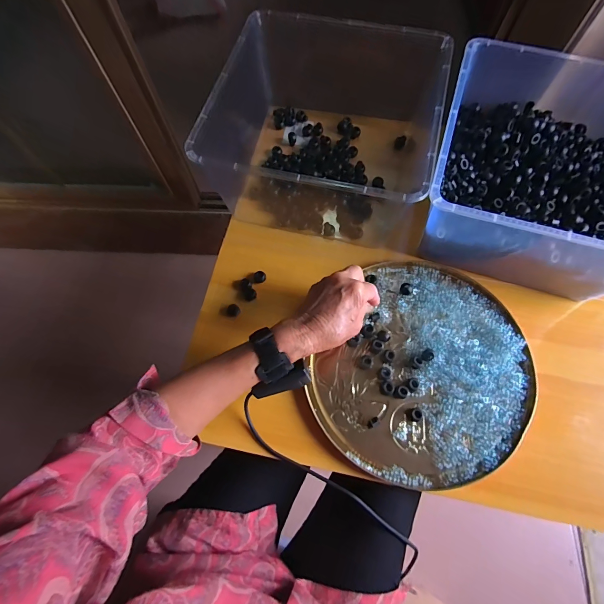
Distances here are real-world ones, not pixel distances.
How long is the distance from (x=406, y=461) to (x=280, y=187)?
0.437 m

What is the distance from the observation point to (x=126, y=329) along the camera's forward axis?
3.908 feet

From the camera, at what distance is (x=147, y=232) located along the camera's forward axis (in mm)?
1258

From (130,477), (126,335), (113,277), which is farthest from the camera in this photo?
(126,335)

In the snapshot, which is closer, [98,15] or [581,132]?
[581,132]

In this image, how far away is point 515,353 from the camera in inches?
17.02

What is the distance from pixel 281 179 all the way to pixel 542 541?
1052mm

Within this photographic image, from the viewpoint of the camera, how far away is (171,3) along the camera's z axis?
1442 millimetres

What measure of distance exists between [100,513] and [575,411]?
0.531m

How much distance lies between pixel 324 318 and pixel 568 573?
97.3 centimetres

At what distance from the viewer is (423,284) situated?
47.7 cm

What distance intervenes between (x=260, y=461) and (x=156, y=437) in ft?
0.665

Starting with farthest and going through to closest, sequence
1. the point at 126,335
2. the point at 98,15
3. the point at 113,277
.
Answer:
the point at 126,335
the point at 113,277
the point at 98,15

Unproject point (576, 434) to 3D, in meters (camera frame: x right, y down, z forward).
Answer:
(0.349, 0.169, 0.411)

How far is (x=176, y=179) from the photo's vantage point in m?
1.039

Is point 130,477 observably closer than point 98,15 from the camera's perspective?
Yes

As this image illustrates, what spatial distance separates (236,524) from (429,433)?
0.280 m

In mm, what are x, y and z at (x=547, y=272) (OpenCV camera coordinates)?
(323, -39, 436)

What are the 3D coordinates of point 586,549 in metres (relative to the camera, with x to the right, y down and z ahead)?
(0.685, 0.596, 0.767)

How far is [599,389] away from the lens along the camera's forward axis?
41.2cm

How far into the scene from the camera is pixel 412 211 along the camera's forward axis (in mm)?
518

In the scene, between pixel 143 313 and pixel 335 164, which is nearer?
pixel 335 164

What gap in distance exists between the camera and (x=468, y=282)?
19.31 inches
